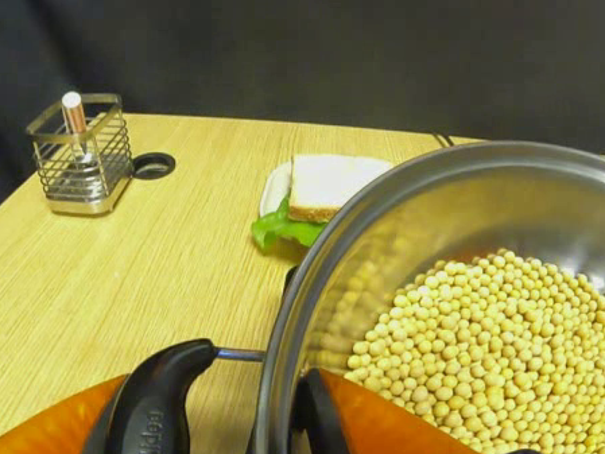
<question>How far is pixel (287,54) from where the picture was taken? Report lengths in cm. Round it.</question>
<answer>54 cm or so.</answer>
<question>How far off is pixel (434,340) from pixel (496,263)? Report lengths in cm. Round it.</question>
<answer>The distance is about 7 cm.</answer>
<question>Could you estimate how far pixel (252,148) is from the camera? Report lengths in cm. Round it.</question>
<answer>52 cm, roughly.</answer>
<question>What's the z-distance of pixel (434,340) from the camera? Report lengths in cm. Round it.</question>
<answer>Around 20 cm.</answer>
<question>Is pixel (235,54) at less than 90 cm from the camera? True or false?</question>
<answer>True</answer>
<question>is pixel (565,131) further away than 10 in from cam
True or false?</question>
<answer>True</answer>
